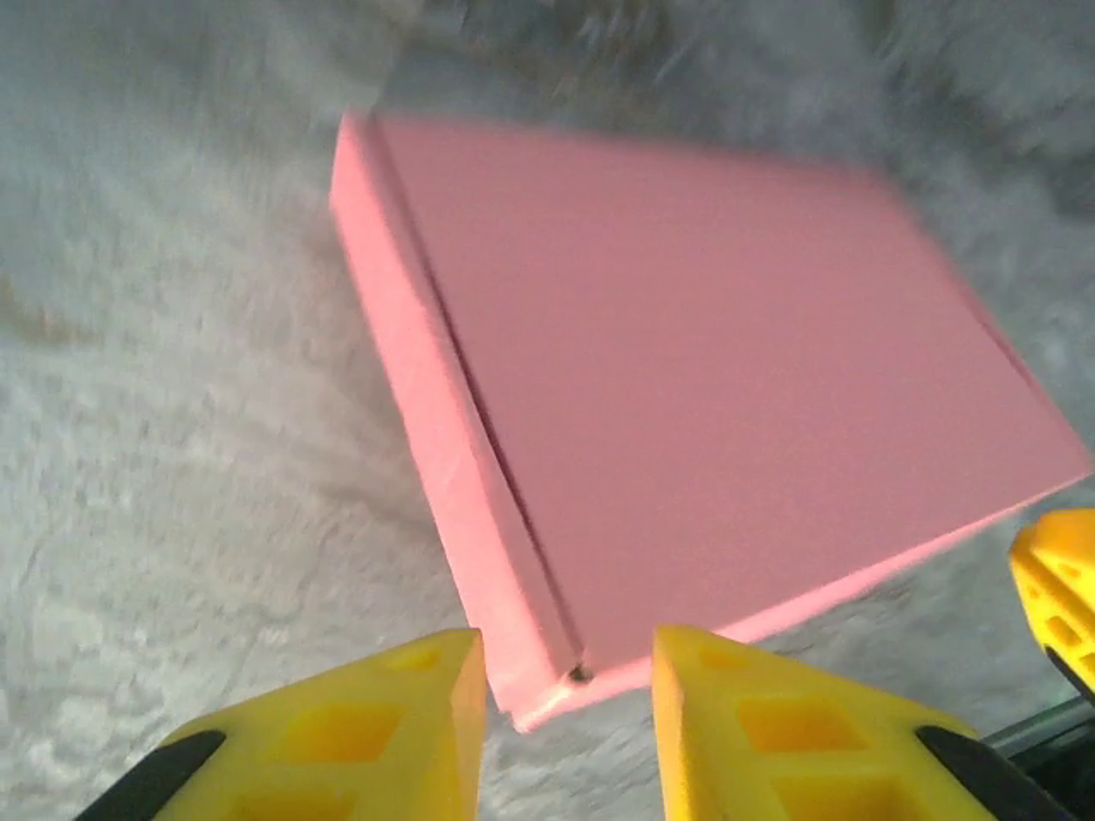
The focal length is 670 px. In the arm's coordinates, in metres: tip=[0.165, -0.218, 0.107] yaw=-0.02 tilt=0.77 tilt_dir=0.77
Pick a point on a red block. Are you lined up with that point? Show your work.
Red block: pixel (705, 394)
Where the gripper would land, going straight down: (358, 571)
Error right in the image ~ 0.061 m
Error up in the image ~ 0.043 m
Image right, in the arm's axes = (cos(yaw), sin(yaw)) = (cos(-0.02), sin(-0.02)) = (1.000, -0.020)
Image up, in the arm's axes = (-sin(yaw), cos(yaw)) = (0.020, 1.000)
Move = error right * image right + error up * image up = 0.061 * (1.000, -0.020) + 0.043 * (0.020, 1.000) = (0.062, 0.042) m
New position = tip + move = (0.165, -0.218) + (0.062, 0.042) = (0.227, -0.176) m
Length of the move = sqrt(0.062**2 + 0.042**2) = 0.075 m
Lined up (within 0.02 m)? 0.075 >= 0.02, so no
